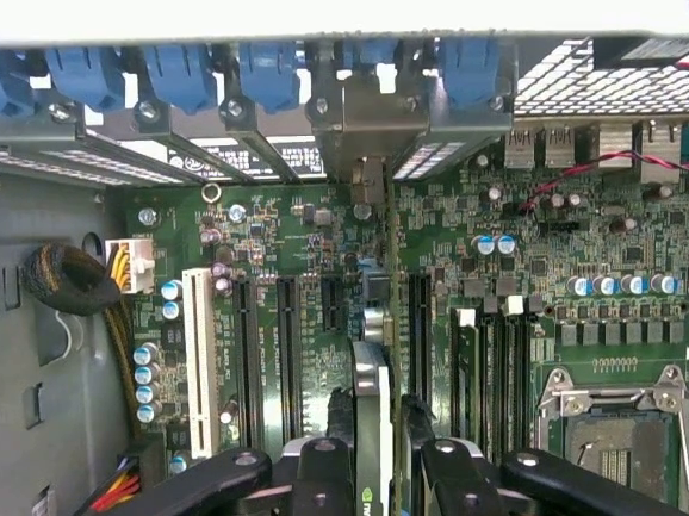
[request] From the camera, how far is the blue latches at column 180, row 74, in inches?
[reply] 3.7 in
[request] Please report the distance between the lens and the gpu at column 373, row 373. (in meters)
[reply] 0.144 m
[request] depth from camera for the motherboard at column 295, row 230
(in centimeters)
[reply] 21.9 cm
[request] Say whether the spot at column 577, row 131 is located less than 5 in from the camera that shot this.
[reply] No
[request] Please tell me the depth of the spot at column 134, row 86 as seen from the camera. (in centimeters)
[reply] 10.7 cm
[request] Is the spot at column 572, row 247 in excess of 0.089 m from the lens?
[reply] Yes
